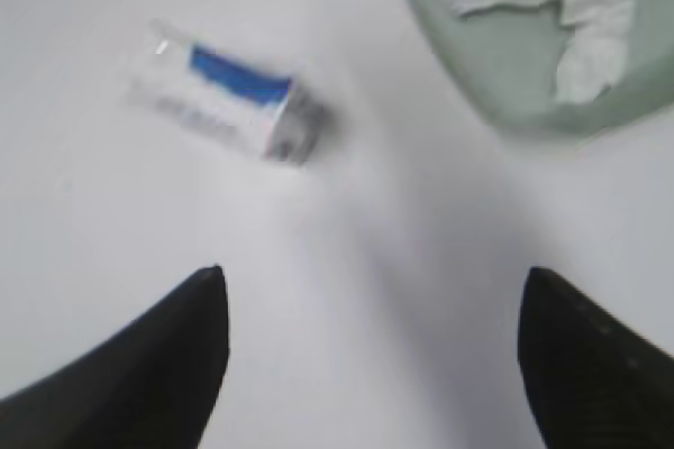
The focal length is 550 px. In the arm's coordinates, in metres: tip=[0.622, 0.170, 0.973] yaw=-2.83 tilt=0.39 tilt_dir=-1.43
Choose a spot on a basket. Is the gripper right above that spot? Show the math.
Basket: at (449, 67)
Where the gripper would land: (339, 221)
Error right in the picture ~ 0.067 m
Error up in the picture ~ 0.094 m
Picture right, in the arm's axes = (cos(yaw), sin(yaw)) = (cos(-2.83), sin(-2.83)) = (-0.952, -0.307)
Picture up, in the arm's axes = (-sin(yaw), cos(yaw)) = (0.307, -0.952)
Move = error right * picture right + error up * picture up = 0.067 * (-0.952, -0.307) + 0.094 * (0.307, -0.952) = (-0.035, -0.110) m
Goal = tip + move = (0.622, 0.170) + (-0.035, -0.110) = (0.587, 0.060) m
Distance to move = sqrt((-0.035)**2 + (-0.110)**2) = 0.115 m
Lined up (within 0.02 m)? 0.115 >= 0.02, so no
